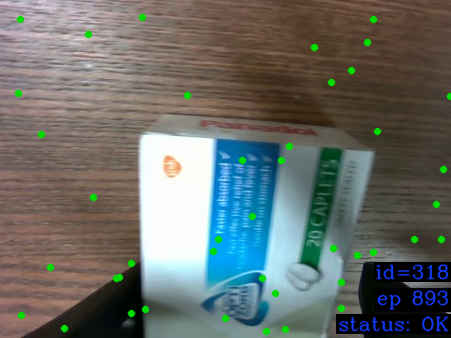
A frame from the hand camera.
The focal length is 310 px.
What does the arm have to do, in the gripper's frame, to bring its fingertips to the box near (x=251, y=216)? left: 0.1 cm, up: 3.2 cm, back: 1.3 cm
